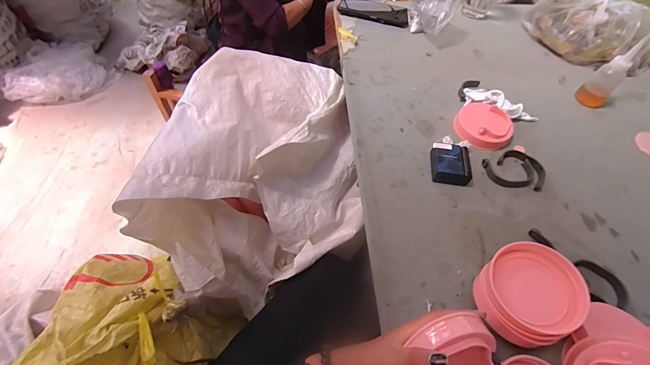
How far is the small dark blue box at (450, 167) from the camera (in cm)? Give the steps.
Endpoints: (451, 144), (451, 184)
Actual size: about 6.5 cm
Apparent size = 184 - 144 = 40 px
Focal length: about 320 px
Depth = focal length * actual size / apparent size = 320 * 6.5 / 40 = 52.0 cm
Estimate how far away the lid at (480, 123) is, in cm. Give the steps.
Endpoints: (453, 126), (513, 126)
Actual size: about 10.6 cm
Apparent size = 513 - 453 = 60 px
Depth = focal length * actual size / apparent size = 320 * 10.6 / 60 = 56.5 cm
